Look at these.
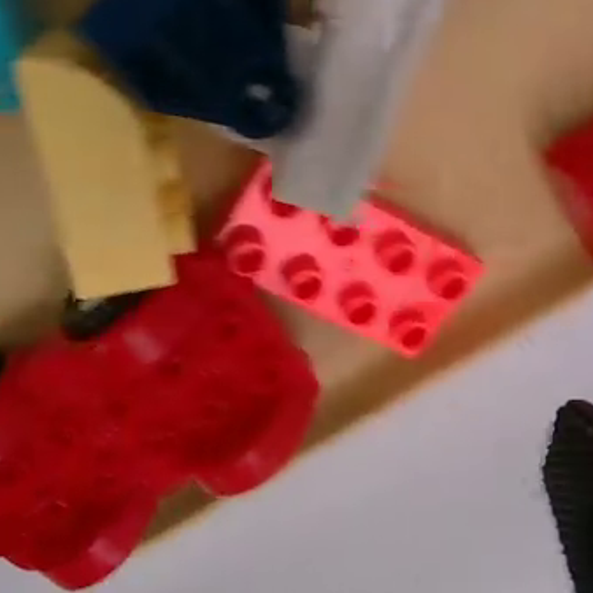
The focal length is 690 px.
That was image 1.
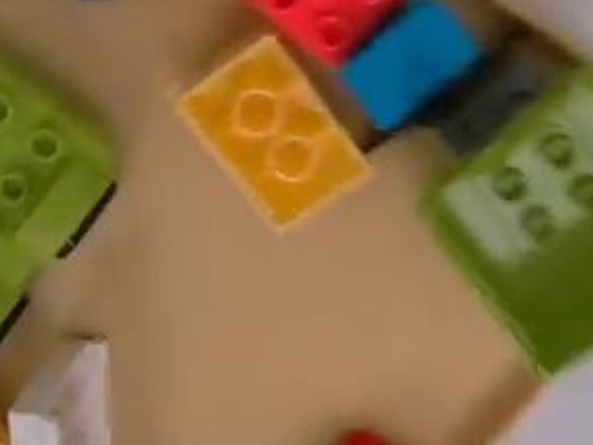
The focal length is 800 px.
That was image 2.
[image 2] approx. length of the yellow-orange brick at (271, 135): 2.0 inches.
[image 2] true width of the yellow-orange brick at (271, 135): 1.3 inches.
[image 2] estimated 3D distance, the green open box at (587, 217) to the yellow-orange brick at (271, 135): 3.5 inches.
